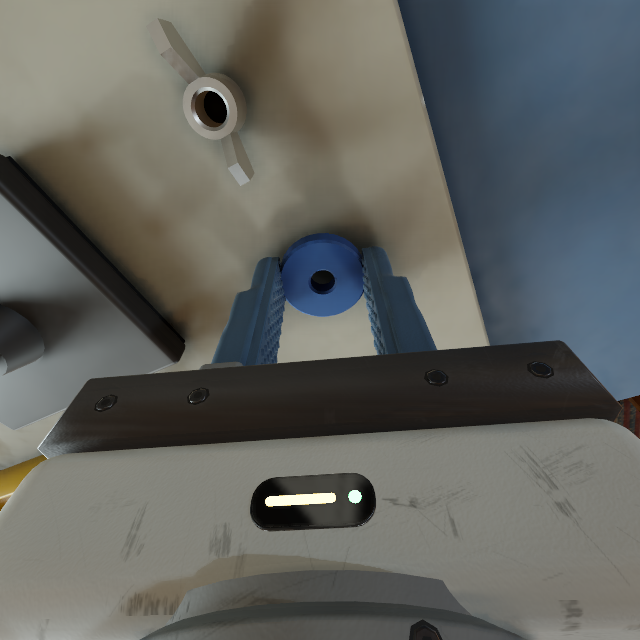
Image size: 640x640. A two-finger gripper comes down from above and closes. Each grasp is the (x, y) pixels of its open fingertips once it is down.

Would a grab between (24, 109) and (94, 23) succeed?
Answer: No

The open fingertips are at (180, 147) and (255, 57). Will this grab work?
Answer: Yes

